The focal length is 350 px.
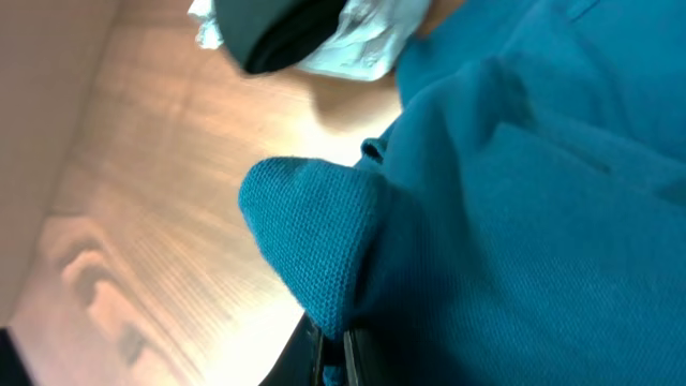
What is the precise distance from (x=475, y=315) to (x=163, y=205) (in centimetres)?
36.5

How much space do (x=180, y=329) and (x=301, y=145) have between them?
21.7cm

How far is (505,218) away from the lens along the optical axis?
132 mm

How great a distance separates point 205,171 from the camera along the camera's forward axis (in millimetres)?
357

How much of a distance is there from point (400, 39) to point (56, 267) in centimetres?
55.9

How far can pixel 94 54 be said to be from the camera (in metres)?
0.531

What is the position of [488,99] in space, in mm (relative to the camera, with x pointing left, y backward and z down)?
(-73, -169, -45)

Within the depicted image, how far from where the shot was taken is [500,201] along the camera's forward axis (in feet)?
0.448

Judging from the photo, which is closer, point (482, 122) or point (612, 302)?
point (612, 302)

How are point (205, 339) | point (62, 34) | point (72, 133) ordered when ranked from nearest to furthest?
point (205, 339) → point (62, 34) → point (72, 133)

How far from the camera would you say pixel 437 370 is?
0.104 meters

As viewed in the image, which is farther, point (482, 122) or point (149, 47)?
point (149, 47)

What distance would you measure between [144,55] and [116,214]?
0.215 meters

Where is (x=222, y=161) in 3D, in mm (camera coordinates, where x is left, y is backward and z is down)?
(117, -346, -31)

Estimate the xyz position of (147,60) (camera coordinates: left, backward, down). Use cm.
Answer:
(25.4, -45.5, -17.3)

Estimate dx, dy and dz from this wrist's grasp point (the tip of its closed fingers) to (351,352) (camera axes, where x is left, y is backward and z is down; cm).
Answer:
(-0.2, 2.9, -0.5)

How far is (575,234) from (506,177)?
0.032m

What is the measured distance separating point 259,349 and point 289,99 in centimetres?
21.6

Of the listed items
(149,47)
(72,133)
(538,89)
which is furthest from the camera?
(72,133)

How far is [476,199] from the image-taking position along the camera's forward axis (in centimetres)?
13.9

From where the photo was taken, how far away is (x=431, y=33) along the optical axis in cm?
24.6

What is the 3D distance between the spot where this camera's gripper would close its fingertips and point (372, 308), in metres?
0.010

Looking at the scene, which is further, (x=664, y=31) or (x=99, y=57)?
(x=99, y=57)

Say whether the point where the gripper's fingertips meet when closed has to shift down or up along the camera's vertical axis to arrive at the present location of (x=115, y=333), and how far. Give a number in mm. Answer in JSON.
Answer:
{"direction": "down", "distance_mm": 127}

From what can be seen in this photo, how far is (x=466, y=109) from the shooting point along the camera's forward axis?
0.166 m

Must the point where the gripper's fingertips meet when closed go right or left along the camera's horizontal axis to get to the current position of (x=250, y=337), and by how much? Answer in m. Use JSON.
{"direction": "left", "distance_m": 0.075}

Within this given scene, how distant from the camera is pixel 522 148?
0.491 ft
